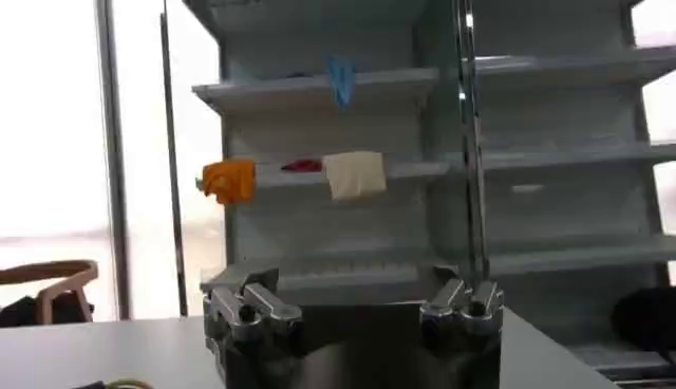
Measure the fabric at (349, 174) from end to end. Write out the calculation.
Actual size ≈ 19.2 cm
Opposite edges: (328, 178), (383, 170)
Apparent size = √((383 - 328)² + (178 - 170)²) = 56 px
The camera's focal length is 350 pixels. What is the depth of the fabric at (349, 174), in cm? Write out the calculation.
Depth = focal length · actual size / apparent size = 350 · 19.2 / 56 = 120.0 cm
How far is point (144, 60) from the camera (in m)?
1.84
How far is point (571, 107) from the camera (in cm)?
158.0
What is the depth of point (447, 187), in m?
1.28
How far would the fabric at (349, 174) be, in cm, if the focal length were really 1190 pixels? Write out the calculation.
Depth = focal length · actual size / apparent size = 1190 · 19.2 / 56 = 408.0 cm
